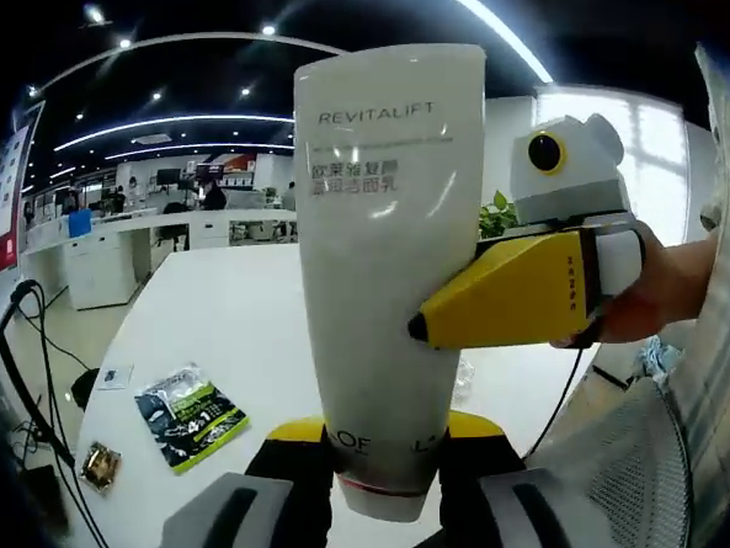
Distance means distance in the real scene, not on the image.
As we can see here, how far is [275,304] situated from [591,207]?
0.554 meters

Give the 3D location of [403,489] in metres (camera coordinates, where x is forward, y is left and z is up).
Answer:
(0.071, -0.013, -0.079)

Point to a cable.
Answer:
(44, 357)

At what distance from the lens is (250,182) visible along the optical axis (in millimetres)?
4853

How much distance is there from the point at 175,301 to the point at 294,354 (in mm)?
361

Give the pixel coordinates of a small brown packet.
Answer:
(100, 463)

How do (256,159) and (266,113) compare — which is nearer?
(266,113)

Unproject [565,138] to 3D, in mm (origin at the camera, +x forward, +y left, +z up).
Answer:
(97, -107, 79)

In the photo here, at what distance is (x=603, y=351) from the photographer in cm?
146.7

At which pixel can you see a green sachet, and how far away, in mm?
[192,415], 222 mm

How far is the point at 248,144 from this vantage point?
465.4 centimetres

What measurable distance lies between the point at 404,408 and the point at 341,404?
0.062 feet

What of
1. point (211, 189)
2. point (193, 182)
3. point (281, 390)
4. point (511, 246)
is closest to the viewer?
point (511, 246)

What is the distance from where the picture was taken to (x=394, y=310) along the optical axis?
6.0cm

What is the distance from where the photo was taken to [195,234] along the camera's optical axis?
1.886m

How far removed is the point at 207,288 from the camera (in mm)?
581

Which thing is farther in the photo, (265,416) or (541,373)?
(541,373)

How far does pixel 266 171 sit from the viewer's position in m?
4.973

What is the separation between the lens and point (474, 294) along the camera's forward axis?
5.2cm

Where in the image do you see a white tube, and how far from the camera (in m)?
[390,230], 0.057 m

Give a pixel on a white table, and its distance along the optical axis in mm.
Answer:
(209, 340), 376 mm

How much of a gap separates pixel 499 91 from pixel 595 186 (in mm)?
3215
